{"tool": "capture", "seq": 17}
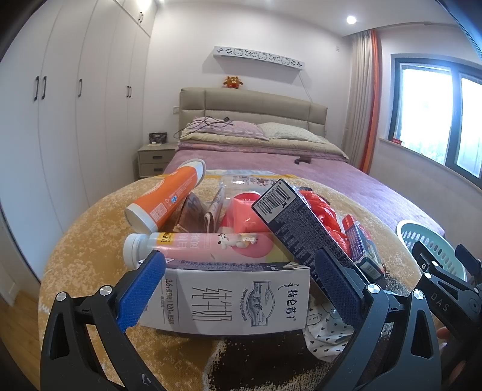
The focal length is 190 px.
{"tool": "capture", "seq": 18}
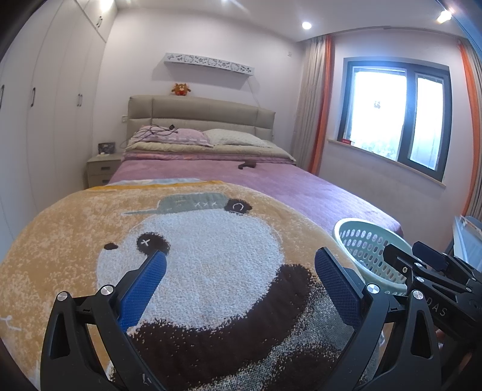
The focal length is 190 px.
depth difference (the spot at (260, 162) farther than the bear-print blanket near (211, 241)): 148.2 cm.
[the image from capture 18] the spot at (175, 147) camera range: 142.3 cm.
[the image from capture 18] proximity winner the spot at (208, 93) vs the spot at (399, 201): The spot at (399, 201).
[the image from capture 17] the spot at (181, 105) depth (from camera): 183.6 cm.
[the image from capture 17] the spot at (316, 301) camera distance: 14.8 cm.
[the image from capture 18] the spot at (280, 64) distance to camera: 217.3 cm.
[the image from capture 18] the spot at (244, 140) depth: 179.9 cm.
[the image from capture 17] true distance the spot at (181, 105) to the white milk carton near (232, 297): 217.0 cm.
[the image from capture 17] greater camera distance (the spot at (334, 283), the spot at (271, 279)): The spot at (271, 279).
